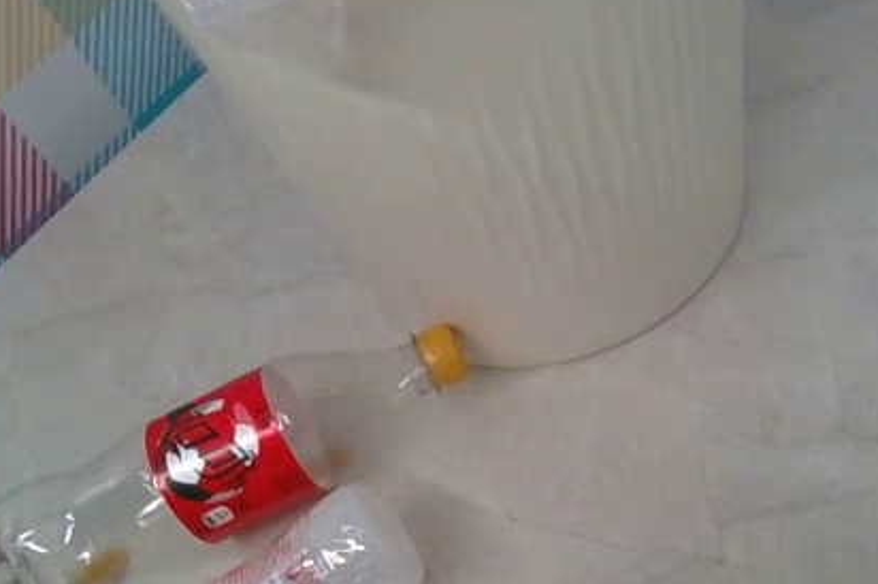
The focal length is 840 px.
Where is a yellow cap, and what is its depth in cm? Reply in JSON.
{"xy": [437, 346], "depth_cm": 40.4}
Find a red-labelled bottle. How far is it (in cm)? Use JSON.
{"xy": [235, 457], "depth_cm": 38.6}
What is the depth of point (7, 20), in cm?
67.7
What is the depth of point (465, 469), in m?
0.416
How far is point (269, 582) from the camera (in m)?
0.344
